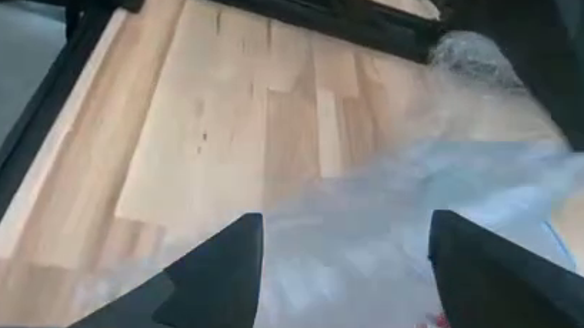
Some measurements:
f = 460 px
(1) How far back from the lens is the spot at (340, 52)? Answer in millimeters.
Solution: around 488 millimeters
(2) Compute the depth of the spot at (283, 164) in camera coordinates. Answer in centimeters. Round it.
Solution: around 35 centimeters
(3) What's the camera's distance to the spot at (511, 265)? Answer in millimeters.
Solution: around 75 millimeters
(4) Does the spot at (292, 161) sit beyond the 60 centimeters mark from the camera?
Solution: nope
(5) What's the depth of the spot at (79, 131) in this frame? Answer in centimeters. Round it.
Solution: around 31 centimeters
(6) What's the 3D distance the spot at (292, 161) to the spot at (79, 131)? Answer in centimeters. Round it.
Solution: around 15 centimeters
